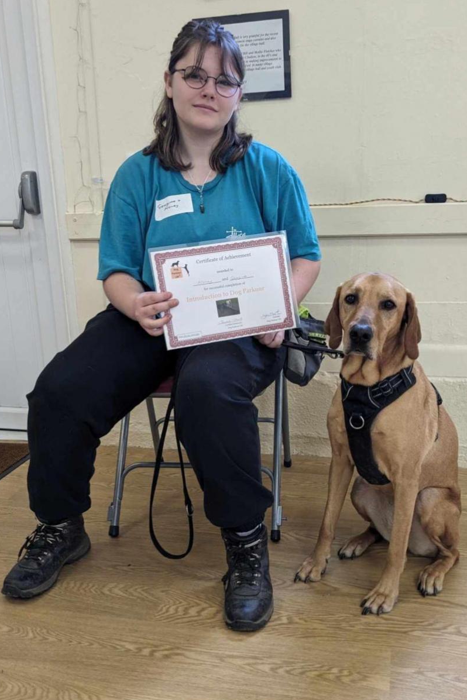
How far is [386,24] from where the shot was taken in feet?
7.64

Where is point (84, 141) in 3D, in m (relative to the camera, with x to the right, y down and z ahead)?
(-0.64, -0.90, 2.66)

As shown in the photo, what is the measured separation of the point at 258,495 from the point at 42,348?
5.80 feet

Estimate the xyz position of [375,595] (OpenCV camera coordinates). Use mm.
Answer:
(401, 694, 1680)

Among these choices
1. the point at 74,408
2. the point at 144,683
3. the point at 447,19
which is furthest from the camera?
the point at 447,19

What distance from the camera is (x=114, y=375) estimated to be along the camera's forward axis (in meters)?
1.74

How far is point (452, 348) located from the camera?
8.24 ft

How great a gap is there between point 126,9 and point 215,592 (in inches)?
88.7

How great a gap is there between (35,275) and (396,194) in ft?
5.55

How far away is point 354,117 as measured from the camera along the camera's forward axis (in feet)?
7.95

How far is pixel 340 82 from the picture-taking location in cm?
240

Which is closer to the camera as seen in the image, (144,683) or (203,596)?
(144,683)

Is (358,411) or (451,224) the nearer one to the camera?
(358,411)

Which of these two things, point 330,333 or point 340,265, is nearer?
point 330,333

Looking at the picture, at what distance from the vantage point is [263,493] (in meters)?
1.64

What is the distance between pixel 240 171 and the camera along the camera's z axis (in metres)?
1.88

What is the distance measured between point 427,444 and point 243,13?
182cm

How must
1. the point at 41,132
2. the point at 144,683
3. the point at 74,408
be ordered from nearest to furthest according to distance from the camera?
1. the point at 144,683
2. the point at 74,408
3. the point at 41,132

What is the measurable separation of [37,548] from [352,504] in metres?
1.14

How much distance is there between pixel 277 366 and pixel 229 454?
0.40 m

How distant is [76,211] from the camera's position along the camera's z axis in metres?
2.72

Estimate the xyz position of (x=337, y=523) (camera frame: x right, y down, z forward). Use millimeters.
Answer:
(376, 630, 2161)

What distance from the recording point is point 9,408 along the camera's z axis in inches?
123
